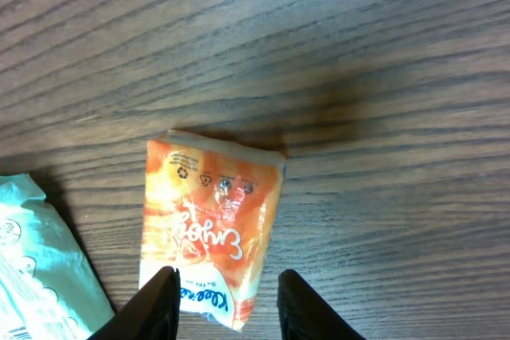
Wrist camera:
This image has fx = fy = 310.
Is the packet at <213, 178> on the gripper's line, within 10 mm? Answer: no
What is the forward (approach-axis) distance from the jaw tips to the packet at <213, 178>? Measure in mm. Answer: 29 mm
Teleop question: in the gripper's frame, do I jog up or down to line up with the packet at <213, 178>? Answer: up
